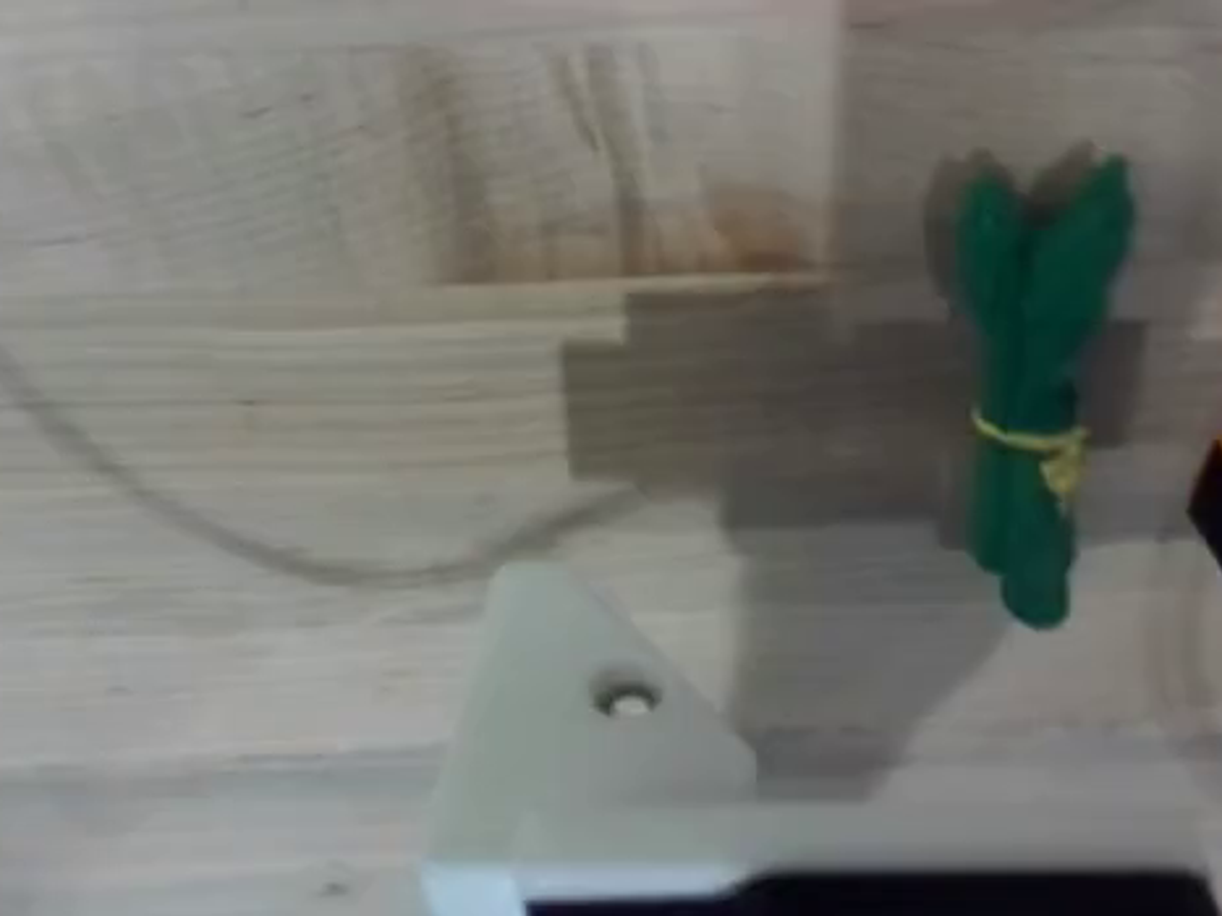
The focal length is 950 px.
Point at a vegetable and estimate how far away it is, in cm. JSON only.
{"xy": [1034, 393], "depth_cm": 20.9}
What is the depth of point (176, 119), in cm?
19.5
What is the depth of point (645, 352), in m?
0.22
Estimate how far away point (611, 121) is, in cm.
20.0
